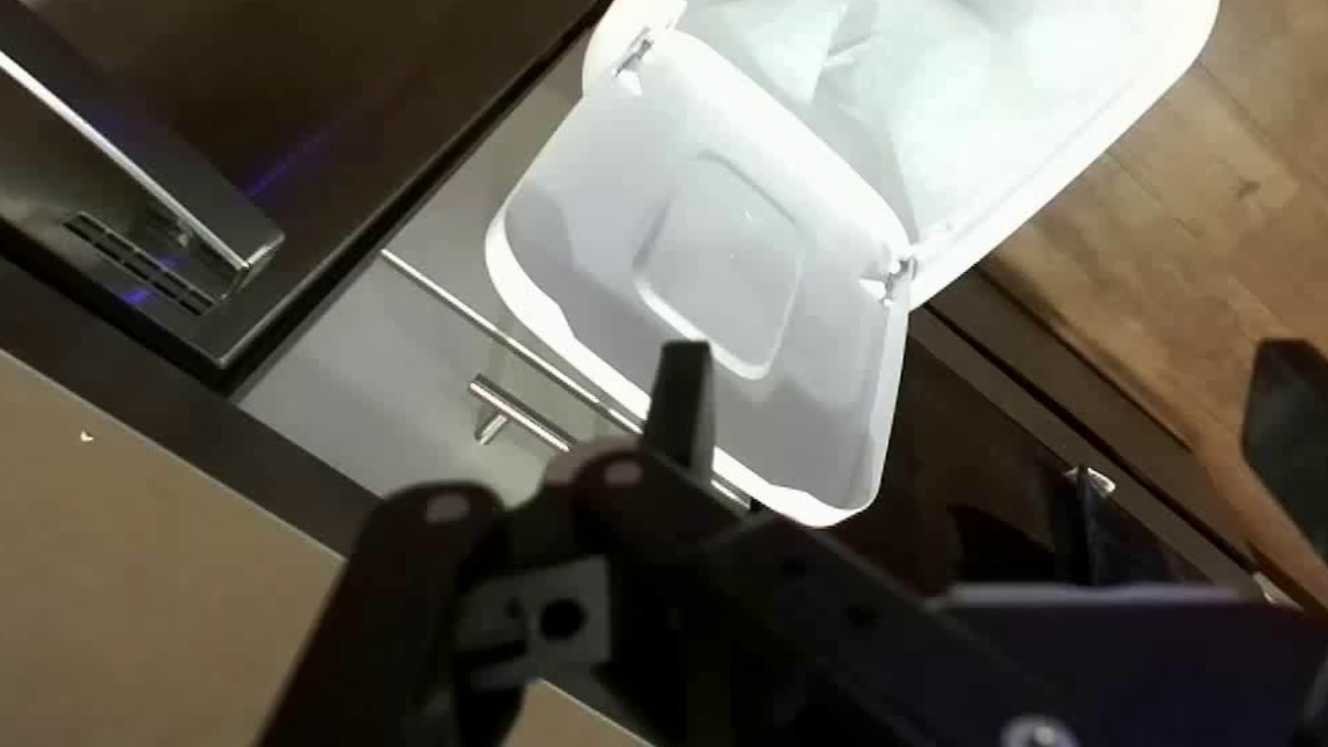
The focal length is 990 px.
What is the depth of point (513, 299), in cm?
48.9
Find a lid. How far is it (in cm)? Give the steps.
Location: (690, 226)
Edge pixels: (552, 138), (893, 403)
Size in the image = √((893 − 552)² + (403 − 138)²) = 432 px
True size ≈ 27.0 cm
Distance = focal length × true size ÷ size in the image = 990 × 27.0 ÷ 432 = 61.9 cm
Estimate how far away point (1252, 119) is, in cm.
122.5
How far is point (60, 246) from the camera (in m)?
0.458
